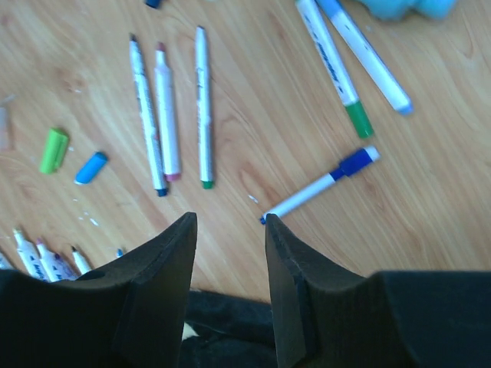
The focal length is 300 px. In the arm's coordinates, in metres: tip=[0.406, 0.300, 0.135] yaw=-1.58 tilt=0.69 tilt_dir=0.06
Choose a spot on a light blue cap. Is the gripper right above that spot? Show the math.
Light blue cap: at (90, 167)
Going straight down, the gripper lands at: (243, 182)
Offset right in the picture ≈ -0.133 m
Offset up in the picture ≈ 0.013 m
Picture right, in the arm's axes = (cos(yaw), sin(yaw)) = (cos(-1.58), sin(-1.58)) = (-0.009, -1.000)
Picture up, in the arm's axes = (-sin(yaw), cos(yaw)) = (1.000, -0.009)
Move = offset right × picture right + offset up × picture up = -0.133 × (-0.009, -1.000) + 0.013 × (1.000, -0.009) = (0.014, 0.133) m
Goal = tip + move = (0.406, 0.300) + (0.014, 0.133) = (0.420, 0.433) m
Distance to move = √(0.014² + 0.133²) = 0.134 m
Lined up (within 0.02 m)? 0.134 ≥ 0.02, so no
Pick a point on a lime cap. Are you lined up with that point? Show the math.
Lime cap: at (54, 149)
Going straight down, the gripper lands at: (243, 182)
Offset right in the picture ≈ -0.165 m
Offset up in the picture ≈ 0.028 m
Picture right, in the arm's axes = (cos(yaw), sin(yaw)) = (cos(-1.58), sin(-1.58)) = (-0.009, -1.000)
Picture up, in the arm's axes = (-sin(yaw), cos(yaw)) = (1.000, -0.009)
Move = offset right × picture right + offset up × picture up = -0.165 × (-0.009, -1.000) + 0.028 × (1.000, -0.009) = (0.029, 0.165) m
Goal = tip + move = (0.406, 0.300) + (0.029, 0.165) = (0.435, 0.465) m
Distance to move = √(0.029² + 0.165²) = 0.168 m
Lined up (within 0.02 m)? 0.168 ≥ 0.02, so no
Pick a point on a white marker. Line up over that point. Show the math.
White marker: at (307, 193)
Going straight down, the gripper lands at: (243, 182)
Offset right in the picture ≈ 0.054 m
Offset up in the picture ≈ -0.008 m
Picture right, in the arm's axes = (cos(yaw), sin(yaw)) = (cos(-1.58), sin(-1.58)) = (-0.009, -1.000)
Picture up, in the arm's axes = (-sin(yaw), cos(yaw)) = (1.000, -0.009)
Move = offset right × picture right + offset up × picture up = 0.054 × (-0.009, -1.000) + (-0.008) × (1.000, -0.009) = (-0.008, -0.054) m
Goal = tip + move = (0.406, 0.300) + (-0.008, -0.054) = (0.398, 0.246) m
Distance to move = √((-0.008)² + (-0.054)²) = 0.055 m
Lined up already (within 0.02 m)? 0.055 ≥ 0.02, so no
